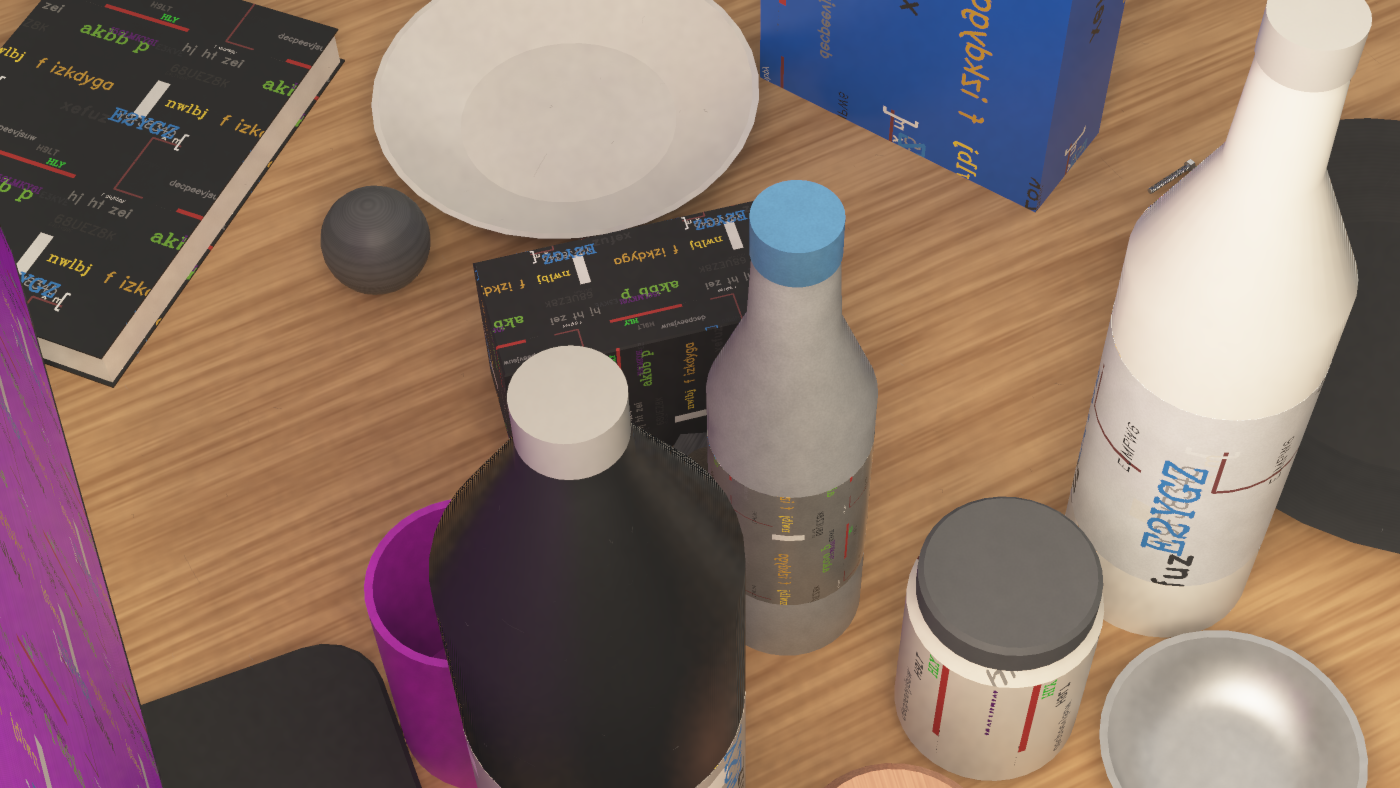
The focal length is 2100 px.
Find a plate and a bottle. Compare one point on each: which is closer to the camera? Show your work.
Plate: pixel (564, 110), depth: about 99.2 cm
Bottle: pixel (795, 426), depth: about 70.5 cm
Depths: 70.5 < 99.2
Closer to the camera: bottle
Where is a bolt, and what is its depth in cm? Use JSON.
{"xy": [1172, 176], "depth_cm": 96.3}
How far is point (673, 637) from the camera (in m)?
0.56
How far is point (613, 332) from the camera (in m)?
0.82
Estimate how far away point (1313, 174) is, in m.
0.64
